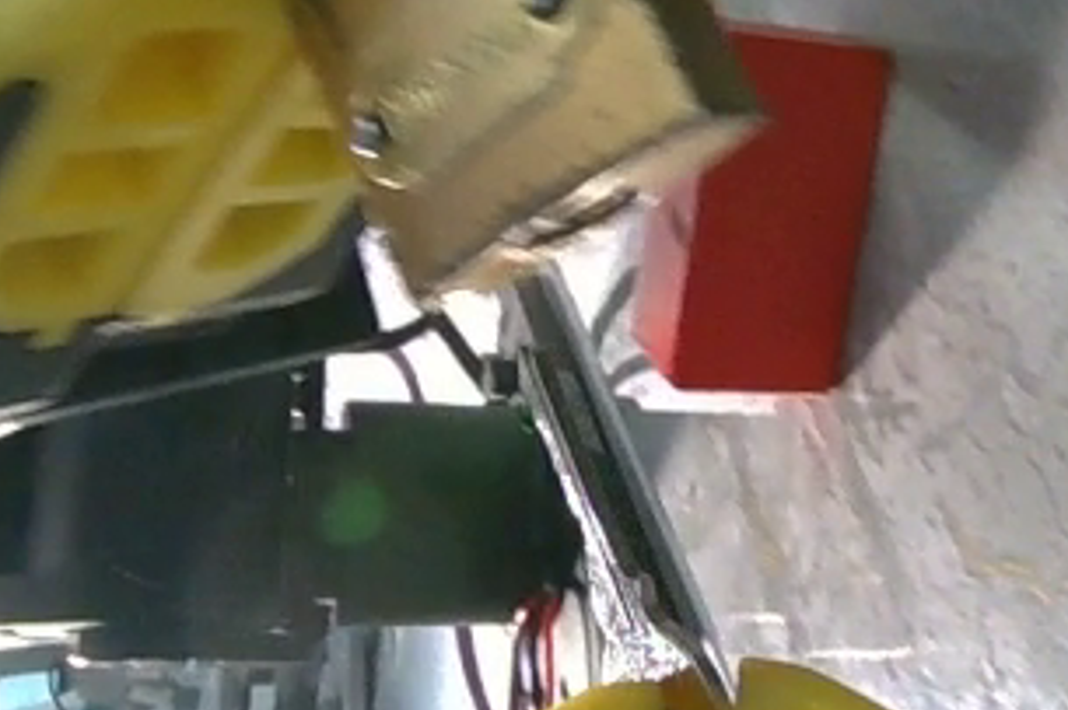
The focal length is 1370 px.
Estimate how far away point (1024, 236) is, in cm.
18.1
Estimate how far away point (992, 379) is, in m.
0.186
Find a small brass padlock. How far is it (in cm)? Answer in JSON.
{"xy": [534, 43], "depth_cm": 8.4}
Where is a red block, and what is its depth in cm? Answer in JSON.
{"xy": [761, 218], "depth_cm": 22.1}
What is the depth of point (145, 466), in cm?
32.7
